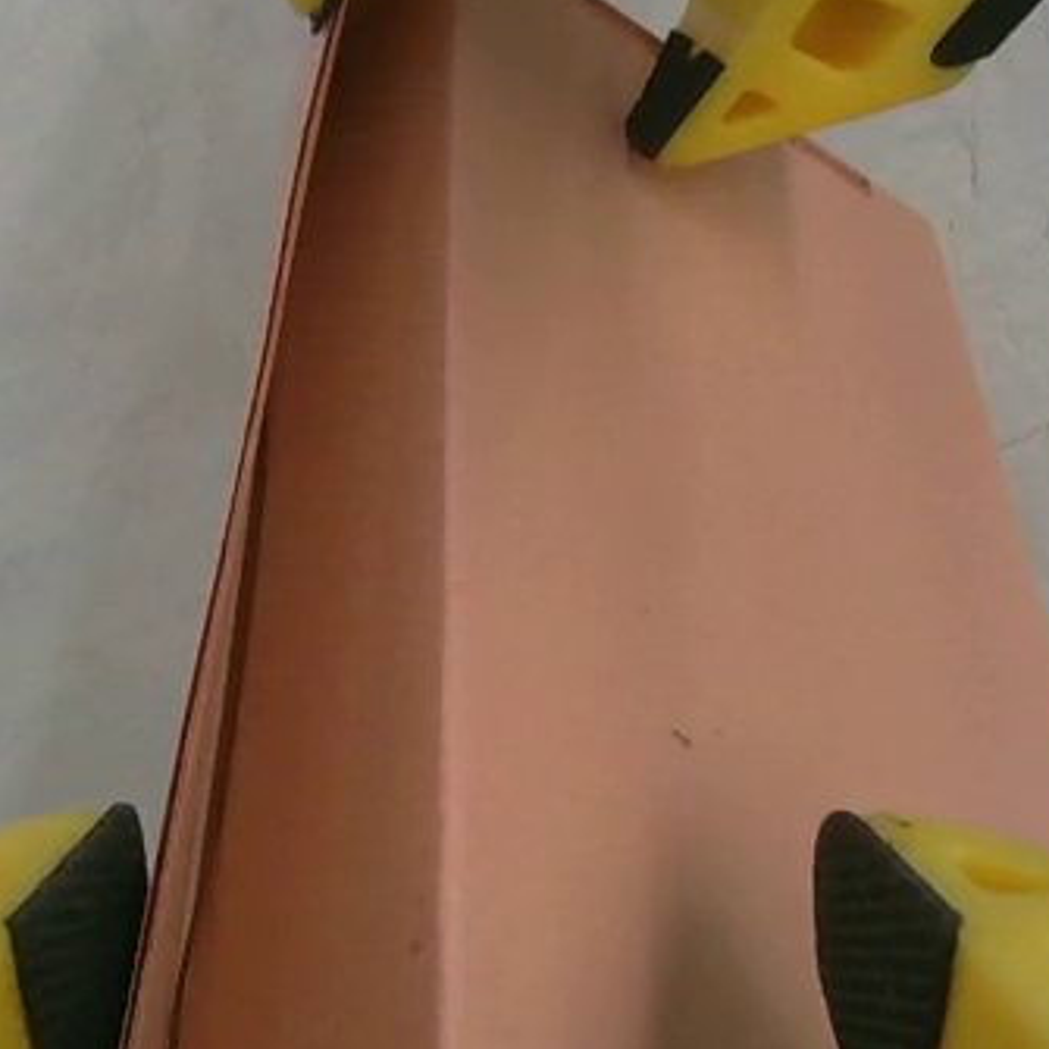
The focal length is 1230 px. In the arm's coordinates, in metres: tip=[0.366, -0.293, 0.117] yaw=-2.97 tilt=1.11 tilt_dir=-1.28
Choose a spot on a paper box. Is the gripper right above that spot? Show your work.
Paper box: pixel (652, 508)
Where the gripper would land: (487, 882)
Error right in the image ≈ 0.015 m
Error up in the image ≈ 0.039 m
Image right, in the arm's axes = (cos(yaw), sin(yaw)) = (cos(-2.97), sin(-2.97)) = (-0.985, -0.171)
Image up, in the arm's axes = (-sin(yaw), cos(yaw)) = (0.171, -0.985)
Move = error right · image right + error up · image up = 0.015 · (-0.985, -0.171) + 0.039 · (0.171, -0.985) = (-0.008, -0.041) m
New position = tip + move = (0.366, -0.293) + (-0.008, -0.041) = (0.358, -0.334) m
Length of the move = √((-0.008)² + (-0.041)²) = 0.042 m
Lined up (within 0.02 m)? 0.042 ≥ 0.02, so no
